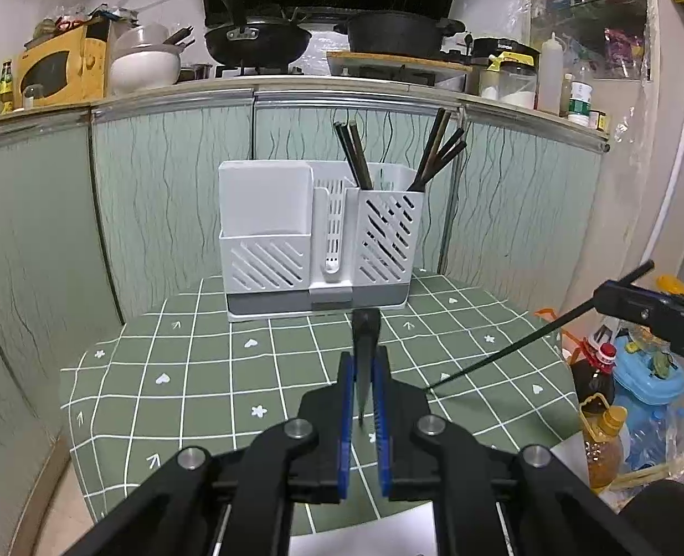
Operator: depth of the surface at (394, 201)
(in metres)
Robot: 0.385 metres.
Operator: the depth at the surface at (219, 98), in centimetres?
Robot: 62.8 centimetres.
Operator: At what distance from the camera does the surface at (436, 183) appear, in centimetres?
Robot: 72.3 centimetres.
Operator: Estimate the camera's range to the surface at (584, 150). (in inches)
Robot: 26.3 inches.
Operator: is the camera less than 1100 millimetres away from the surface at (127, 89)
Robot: Yes.
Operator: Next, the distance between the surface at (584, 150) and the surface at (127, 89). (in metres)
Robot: 1.141 metres.
